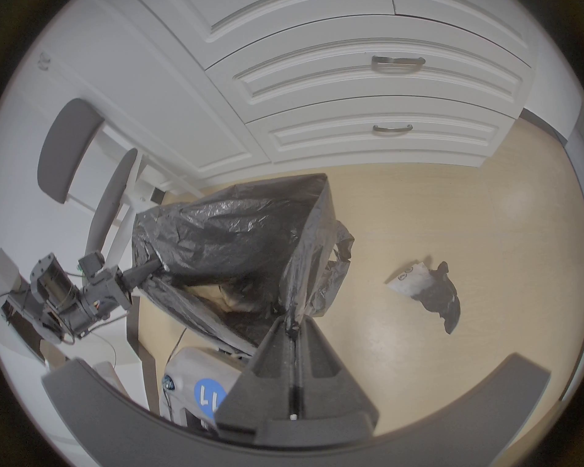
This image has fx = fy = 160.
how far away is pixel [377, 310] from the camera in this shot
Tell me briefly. Close to 374 mm.
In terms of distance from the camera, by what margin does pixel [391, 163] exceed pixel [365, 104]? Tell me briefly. Approximately 180 mm.
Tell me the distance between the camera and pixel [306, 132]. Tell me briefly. Roughly 404 mm.
